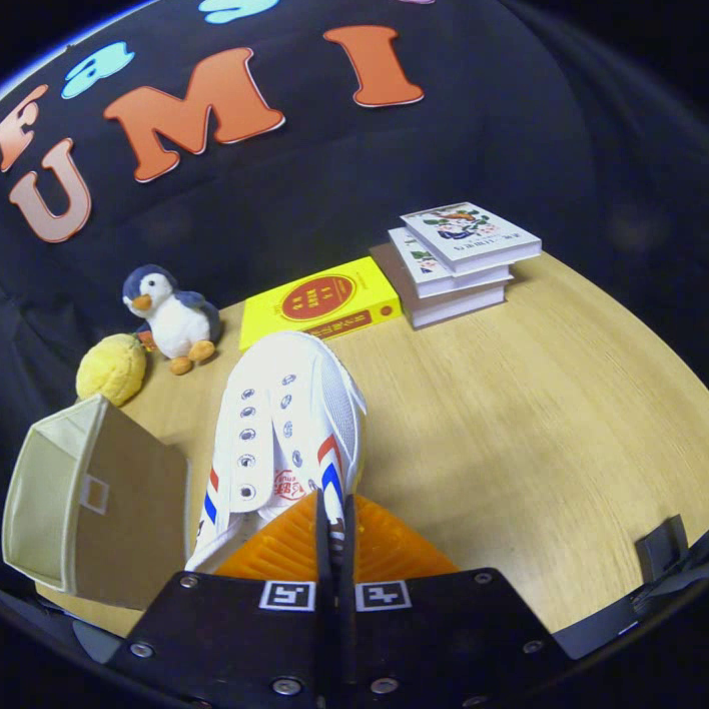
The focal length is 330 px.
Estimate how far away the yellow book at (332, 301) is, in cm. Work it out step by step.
Actual size ≈ 25.6 cm
Edges: (242, 330), (390, 284)
Apparent size = √((390 − 242)² + (330 − 284)²) = 155 px
Depth = focal length × actual size / apparent size = 330 × 25.6 / 155 = 54.5 cm
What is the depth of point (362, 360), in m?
0.448
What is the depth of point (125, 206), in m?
0.579
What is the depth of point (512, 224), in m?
0.442
